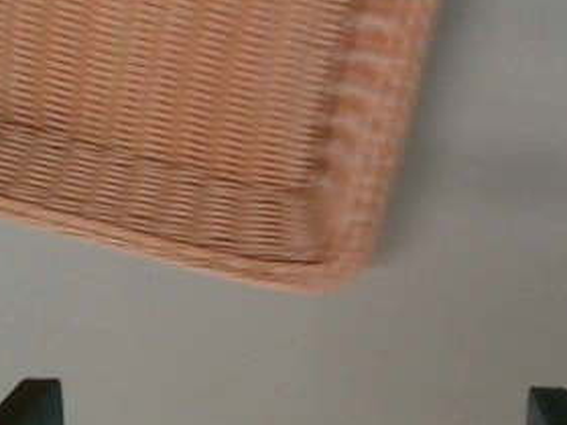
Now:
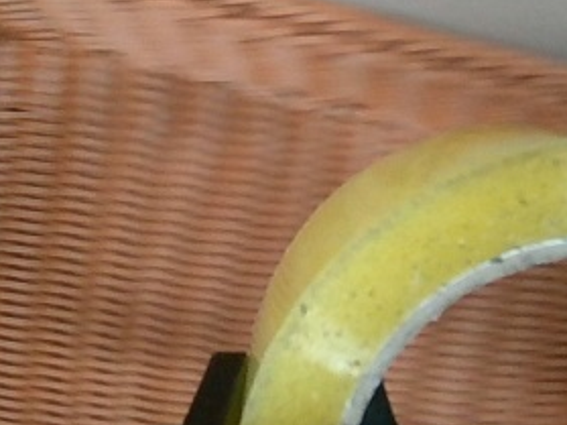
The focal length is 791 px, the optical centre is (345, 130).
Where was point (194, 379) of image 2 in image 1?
[60, 58]
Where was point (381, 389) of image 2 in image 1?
on the gripper
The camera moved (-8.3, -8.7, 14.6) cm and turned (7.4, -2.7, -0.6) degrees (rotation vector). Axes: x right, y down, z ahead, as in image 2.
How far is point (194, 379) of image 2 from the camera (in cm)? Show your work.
Same point in image 1: (60, 58)
Lens distortion: small
With the camera's turn undone = (60, 58) rotated by (-7.4, 2.7, 0.6) degrees = (103, 158)
Shift in y = 158 - 379 = -221 px
Pixels from centre = 158 - 130 = 28 px
Depth = (focal length * move down - pixels from centre * move ahead) / shift = (791 * (-8.7) - 28 * 14.6) / (-221) = (-6881.7 - 408.8) / (-221) = -7290.5 / (-221) = 33.0 cm
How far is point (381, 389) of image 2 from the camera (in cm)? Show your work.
Same point in image 1: it moves with the camera, so can't triangulate
Depth by eye ≈ 14.2 cm
